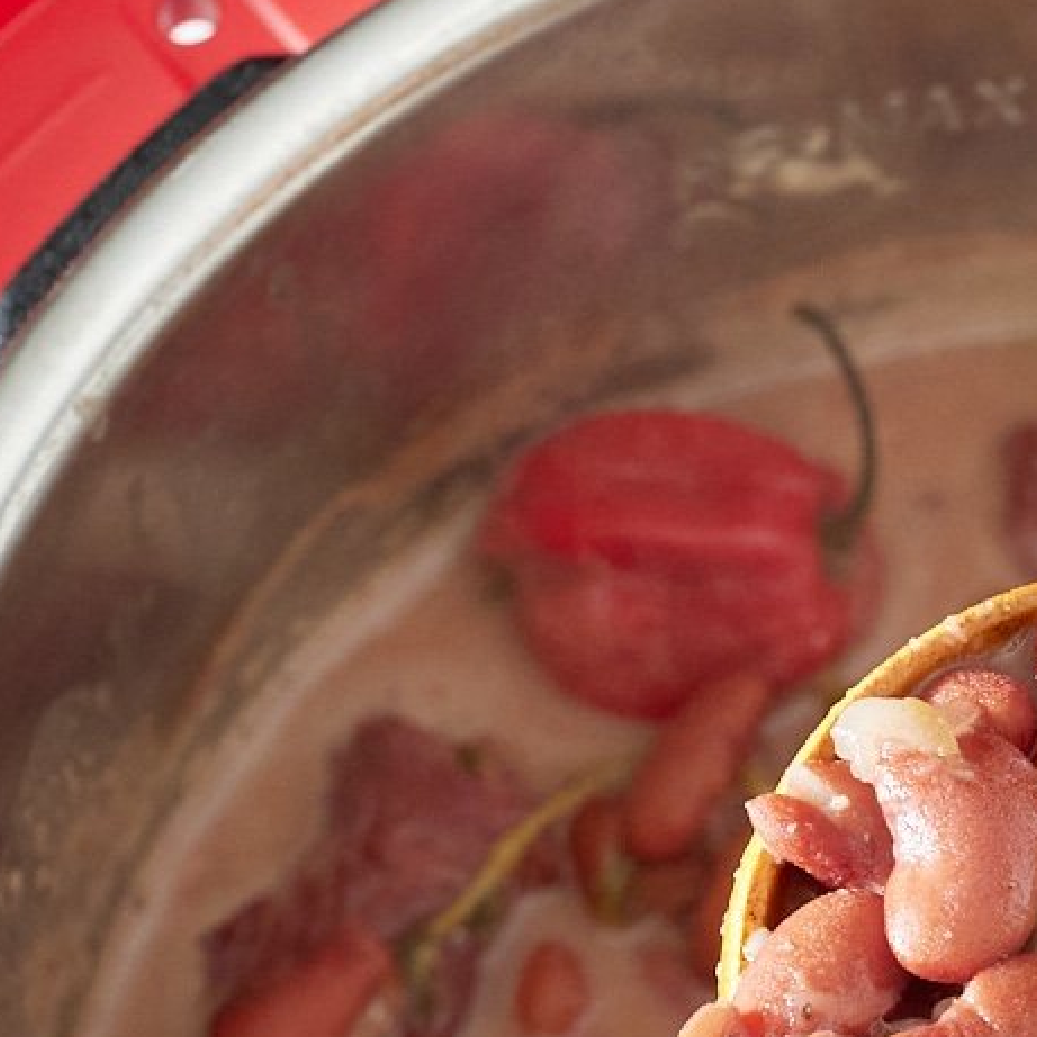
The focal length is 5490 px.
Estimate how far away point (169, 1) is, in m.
0.477
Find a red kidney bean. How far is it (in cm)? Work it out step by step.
Pixel: (963, 855)
Endpoints: (954, 979), (970, 732)
Apparent size = sqrt((970 - 954)^2 + (979 - 732)^2) = 248 px
True size: about 1.9 cm
Distance = focal length * true size / apparent size = 5490 * 1.9 / 248 = 42.1 cm
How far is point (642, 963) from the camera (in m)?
0.522
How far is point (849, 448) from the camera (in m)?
0.547
